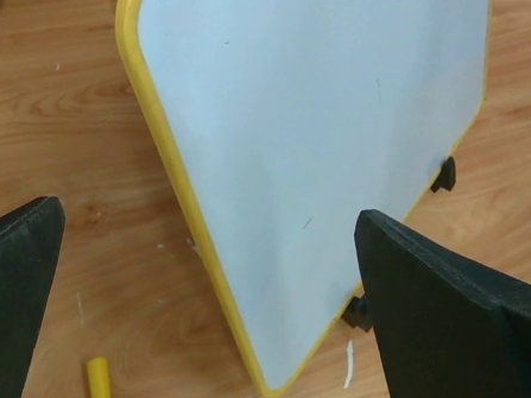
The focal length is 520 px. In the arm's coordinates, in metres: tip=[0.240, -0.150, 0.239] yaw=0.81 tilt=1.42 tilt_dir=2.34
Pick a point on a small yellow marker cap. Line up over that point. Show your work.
Small yellow marker cap: at (98, 367)
Spot straight below the gripper: (134, 350)
Gap right in the picture ≈ -0.023 m
Gap up in the picture ≈ -0.014 m
Picture right, in the arm's axes = (cos(yaw), sin(yaw)) = (cos(0.81), sin(0.81)) = (0.689, 0.724)
Picture up, in the arm's axes = (-sin(yaw), cos(yaw)) = (-0.724, 0.689)
Move = gap right × picture right + gap up × picture up = -0.023 × (0.689, 0.724) + (-0.014) × (-0.724, 0.689) = (-0.006, -0.026) m
Goal = tip + move = (0.240, -0.150) + (-0.006, -0.026) = (0.234, -0.176) m
Distance to move = √((-0.006)² + (-0.026)²) = 0.027 m
Lined up before the move (within 0.02 m)? 0.027 ≥ 0.02, so no
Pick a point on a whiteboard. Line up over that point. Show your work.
Whiteboard: at (303, 11)
Spot straight below the gripper: (134, 350)
Gap right in the picture ≈ 0.045 m
Gap up in the picture ≈ 0.112 m
Picture right, in the arm's axes = (cos(yaw), sin(yaw)) = (cos(0.81), sin(0.81)) = (0.689, 0.724)
Picture up, in the arm's axes = (-sin(yaw), cos(yaw)) = (-0.724, 0.689)
Move = gap right × picture right + gap up × picture up = 0.045 × (0.689, 0.724) + 0.112 × (-0.724, 0.689) = (-0.050, 0.110) m
Goal = tip + move = (0.240, -0.150) + (-0.050, 0.110) = (0.190, -0.040) m
Distance to move = √((-0.050)² + 0.110²) = 0.121 m
Lined up before the move (within 0.02 m)? 0.121 ≥ 0.02, so no
